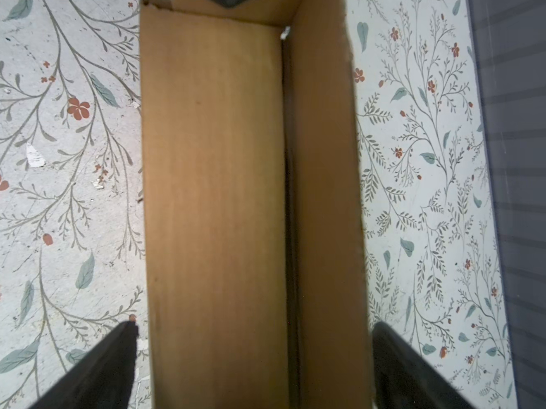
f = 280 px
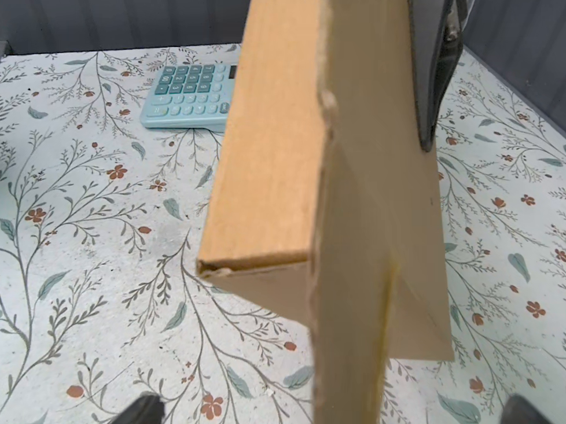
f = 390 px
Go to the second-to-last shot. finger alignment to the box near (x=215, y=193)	Left by 1.5cm, up by 4.0cm.
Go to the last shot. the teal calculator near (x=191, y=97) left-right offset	Left by 17.7cm.
